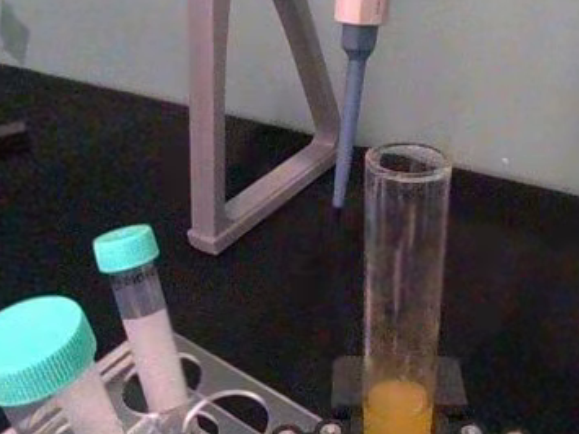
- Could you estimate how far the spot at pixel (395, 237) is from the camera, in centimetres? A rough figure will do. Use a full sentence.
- The distance between the lens and the spot at pixel (395, 237) is 12 centimetres.
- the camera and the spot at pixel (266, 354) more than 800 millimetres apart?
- No.
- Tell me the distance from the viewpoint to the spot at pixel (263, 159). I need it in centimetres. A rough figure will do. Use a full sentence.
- Seen from the camera, the spot at pixel (263, 159) lies at a depth of 55 centimetres.
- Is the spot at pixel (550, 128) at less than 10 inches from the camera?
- No.
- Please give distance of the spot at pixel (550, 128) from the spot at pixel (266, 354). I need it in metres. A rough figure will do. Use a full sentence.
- Taking depth into account, the spot at pixel (550, 128) and the spot at pixel (266, 354) are 0.25 metres apart.
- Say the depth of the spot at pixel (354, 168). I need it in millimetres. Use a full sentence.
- Looking through the camera, the spot at pixel (354, 168) is about 520 millimetres away.
